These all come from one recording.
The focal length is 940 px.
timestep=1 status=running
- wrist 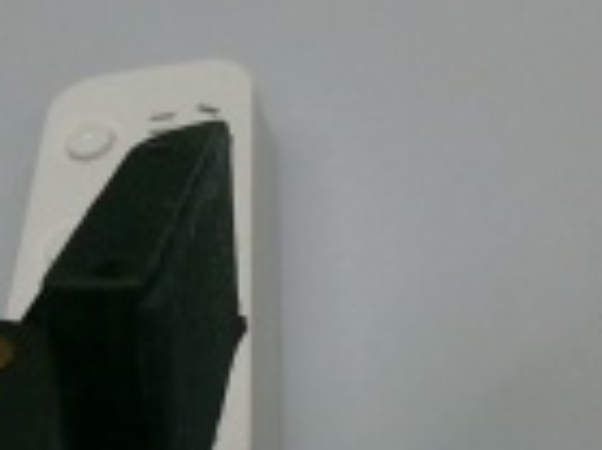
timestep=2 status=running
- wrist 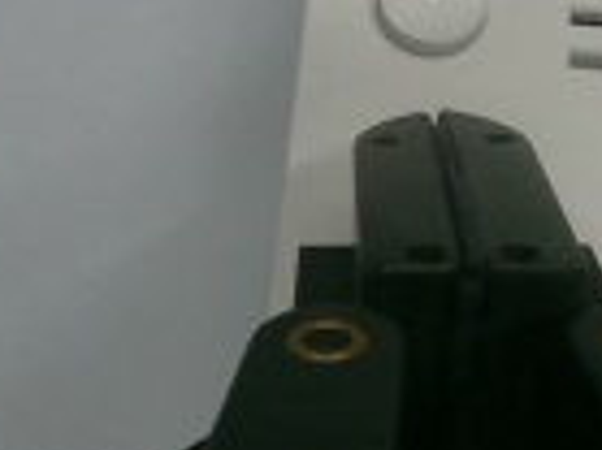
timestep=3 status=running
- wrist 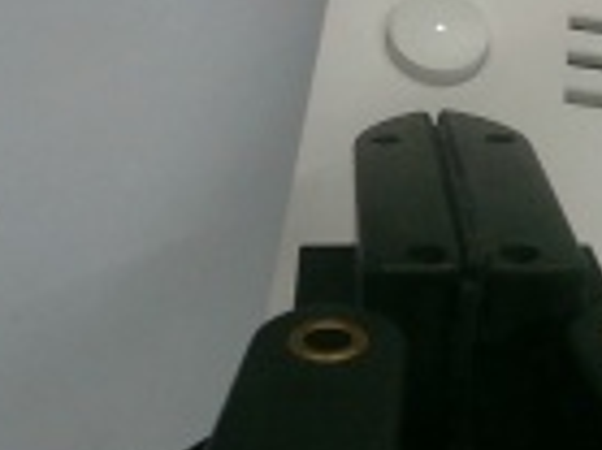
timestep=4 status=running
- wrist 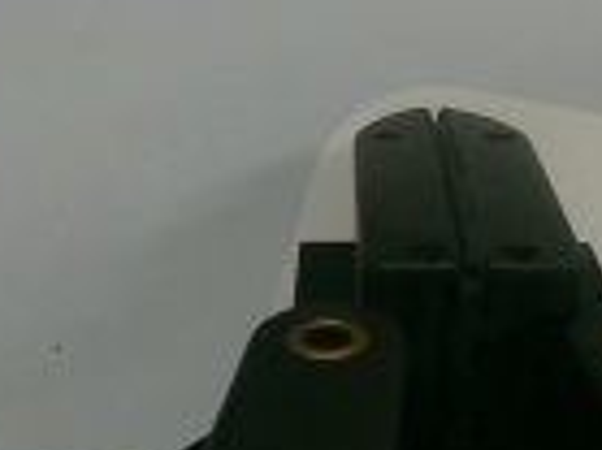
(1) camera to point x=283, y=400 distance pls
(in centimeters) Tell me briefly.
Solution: Point x=283, y=400 sits 6.9 centimeters from the camera.
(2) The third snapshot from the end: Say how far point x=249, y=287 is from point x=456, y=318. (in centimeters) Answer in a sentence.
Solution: A straight line from point x=249, y=287 to point x=456, y=318 would be 6.8 centimeters long.
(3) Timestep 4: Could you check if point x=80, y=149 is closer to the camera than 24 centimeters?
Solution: Yes
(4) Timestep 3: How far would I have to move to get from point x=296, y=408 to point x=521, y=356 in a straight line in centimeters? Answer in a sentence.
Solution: The real-world distance between point x=296, y=408 and point x=521, y=356 is approximately 2.3 centimeters.
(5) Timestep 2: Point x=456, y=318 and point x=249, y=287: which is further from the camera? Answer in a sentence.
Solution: Between point x=456, y=318 and point x=249, y=287, the more distant from the lens is point x=249, y=287.
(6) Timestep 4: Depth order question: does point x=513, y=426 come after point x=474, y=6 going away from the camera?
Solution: No
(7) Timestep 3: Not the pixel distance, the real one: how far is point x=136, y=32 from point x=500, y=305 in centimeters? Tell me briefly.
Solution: The distance separating point x=136, y=32 and point x=500, y=305 is roughly 11.2 centimeters.
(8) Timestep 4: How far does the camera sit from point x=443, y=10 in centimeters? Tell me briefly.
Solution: The photo places point x=443, y=10 at a depth of 16.7 centimeters.
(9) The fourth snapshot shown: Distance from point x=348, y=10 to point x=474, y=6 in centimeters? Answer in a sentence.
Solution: The vector from point x=474, y=6 to point x=348, y=10 has a length of 2.3 centimeters.
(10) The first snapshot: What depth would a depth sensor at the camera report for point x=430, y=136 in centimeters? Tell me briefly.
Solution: Along the camera's viewing axis, point x=430, y=136 is 31.4 centimeters out.
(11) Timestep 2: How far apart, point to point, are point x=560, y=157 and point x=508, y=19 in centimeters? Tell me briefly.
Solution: The Euclidean distance from point x=560, y=157 to point x=508, y=19 measures 2.3 centimeters.
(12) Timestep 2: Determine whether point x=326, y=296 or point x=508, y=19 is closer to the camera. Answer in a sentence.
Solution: Weighing point x=326, y=296 against point x=508, y=19 for camera distance, the nearer is point x=326, y=296.
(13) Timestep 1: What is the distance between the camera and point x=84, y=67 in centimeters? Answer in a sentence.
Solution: Seen from the camera, point x=84, y=67 lies at a depth of 37.1 centimeters.
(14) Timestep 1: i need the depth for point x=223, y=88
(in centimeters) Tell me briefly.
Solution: The depth of point x=223, y=88 is 30.1 centimeters.
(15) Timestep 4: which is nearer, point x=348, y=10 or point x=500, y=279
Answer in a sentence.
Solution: Of the two, point x=348, y=10 and point x=500, y=279, the one nearest the camera is point x=500, y=279.
